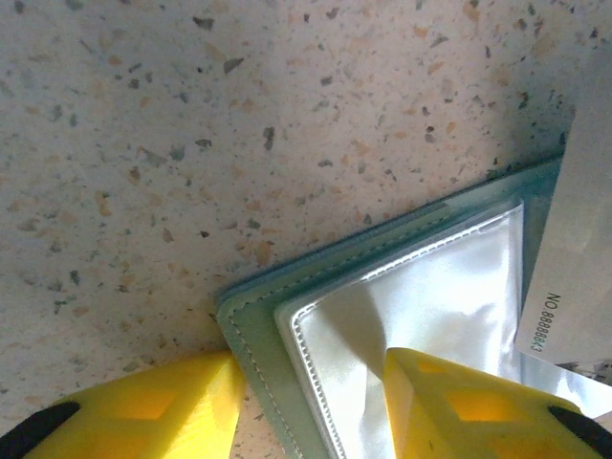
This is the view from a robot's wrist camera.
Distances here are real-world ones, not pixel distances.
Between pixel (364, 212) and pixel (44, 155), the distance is 6 centimetres.
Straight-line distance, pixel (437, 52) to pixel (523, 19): 2 centimetres.
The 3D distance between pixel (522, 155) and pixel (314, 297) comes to 6 centimetres.
